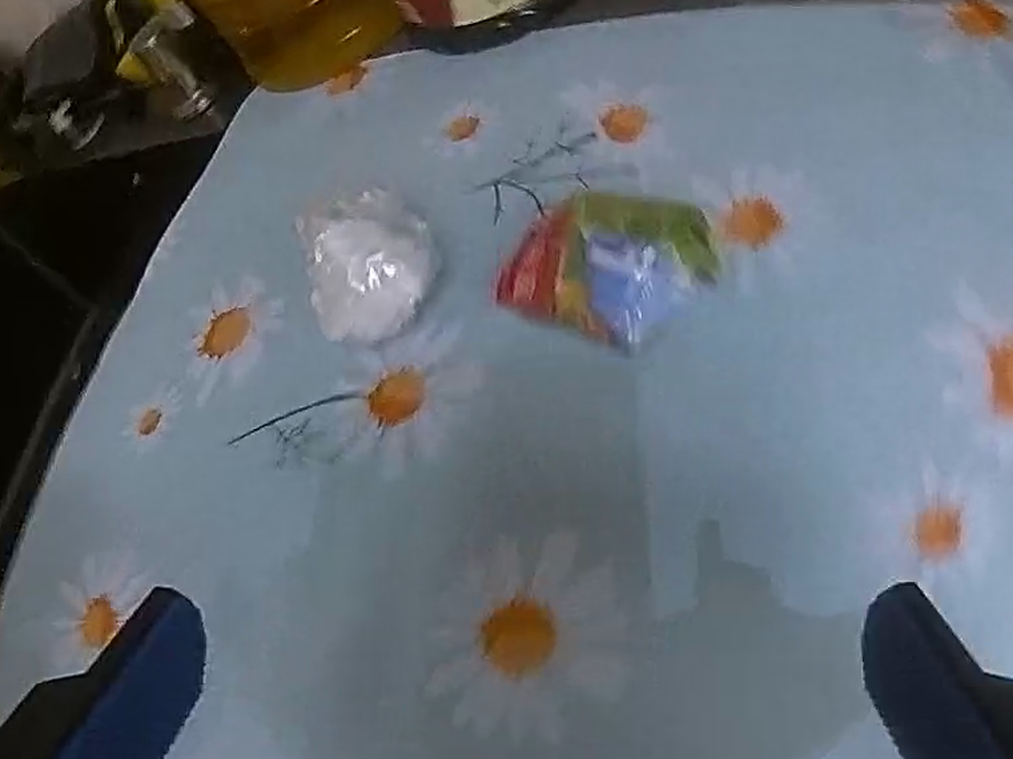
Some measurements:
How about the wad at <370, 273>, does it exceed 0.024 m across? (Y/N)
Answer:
Y
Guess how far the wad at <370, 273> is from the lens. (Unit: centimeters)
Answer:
26.5 cm
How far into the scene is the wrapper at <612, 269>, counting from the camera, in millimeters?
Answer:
242 mm
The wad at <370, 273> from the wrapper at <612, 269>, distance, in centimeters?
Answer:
8.0 cm
